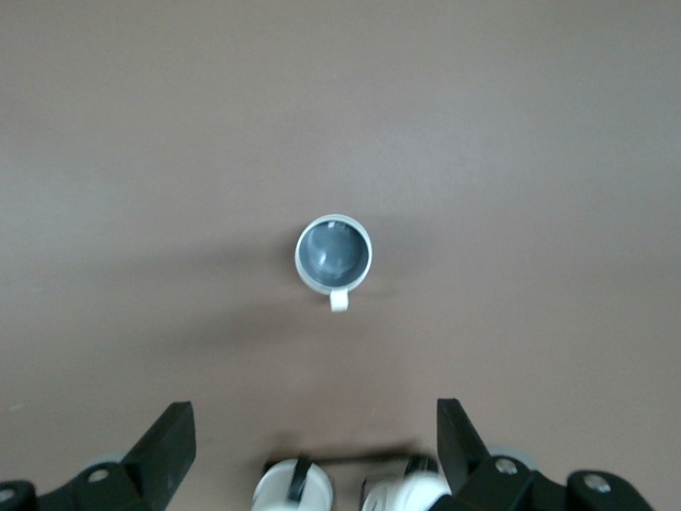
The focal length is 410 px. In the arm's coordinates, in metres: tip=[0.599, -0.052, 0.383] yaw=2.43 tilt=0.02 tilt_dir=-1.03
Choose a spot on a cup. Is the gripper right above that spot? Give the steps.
Cup: at (334, 252)
Going straight down, the gripper lands at: (337, 277)
Offset right in the picture ≈ -0.004 m
Offset up in the picture ≈ 0.027 m
Picture right, in the arm's axes = (cos(yaw), sin(yaw)) = (cos(2.43), sin(2.43)) = (-0.757, 0.653)
Picture up, in the arm's axes = (-sin(yaw), cos(yaw)) = (-0.653, -0.757)
Move = offset right · picture right + offset up · picture up = -0.004 · (-0.757, 0.653) + 0.027 · (-0.653, -0.757) = (-0.015, -0.023) m
New position = tip + move = (0.599, -0.052) + (-0.015, -0.023) = (0.584, -0.075) m
Length of the move = √((-0.015)² + (-0.023)²) = 0.027 m
Lined up (within 0.02 m)? 0.027 ≥ 0.02, so no
